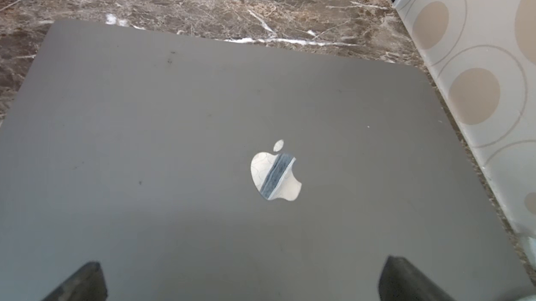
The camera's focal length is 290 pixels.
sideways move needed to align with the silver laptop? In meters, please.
Looks like 0.055 m to the left.
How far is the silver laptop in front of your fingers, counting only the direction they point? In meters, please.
0.088 m ahead.
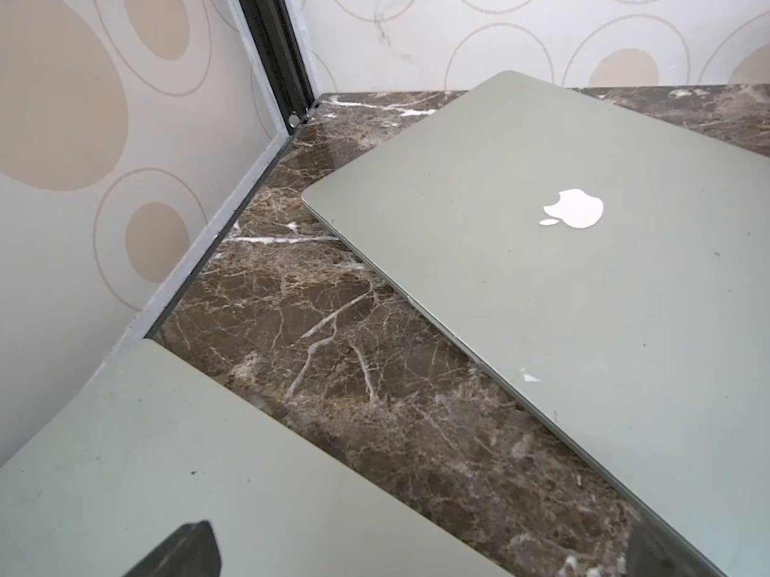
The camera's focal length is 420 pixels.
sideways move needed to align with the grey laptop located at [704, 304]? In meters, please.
Looks like 0.131 m to the right.
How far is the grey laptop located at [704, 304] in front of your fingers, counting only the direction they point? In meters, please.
0.109 m ahead.
